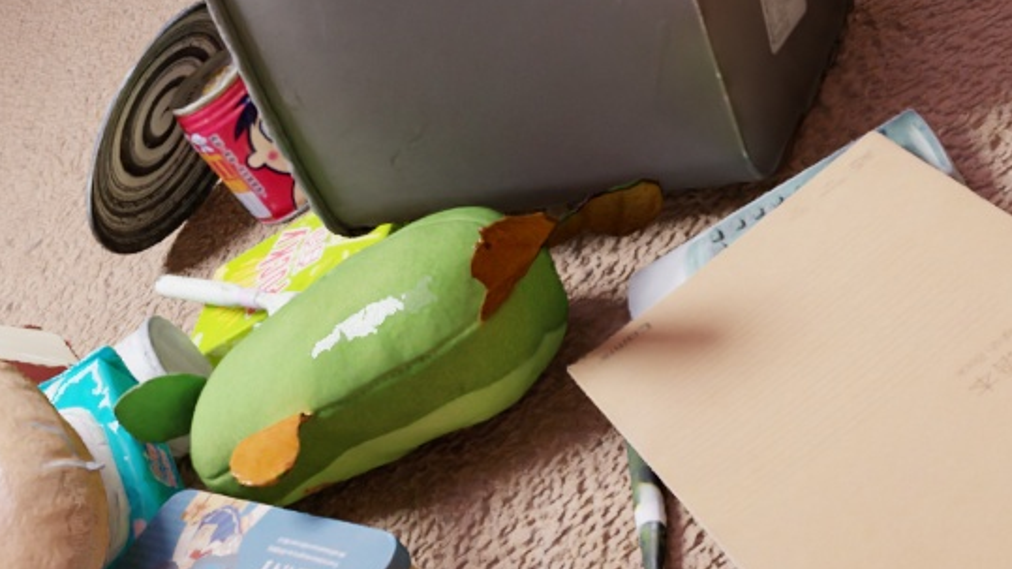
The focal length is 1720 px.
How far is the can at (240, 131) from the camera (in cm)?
103.7
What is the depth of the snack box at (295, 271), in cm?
91.4
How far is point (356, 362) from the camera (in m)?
0.688
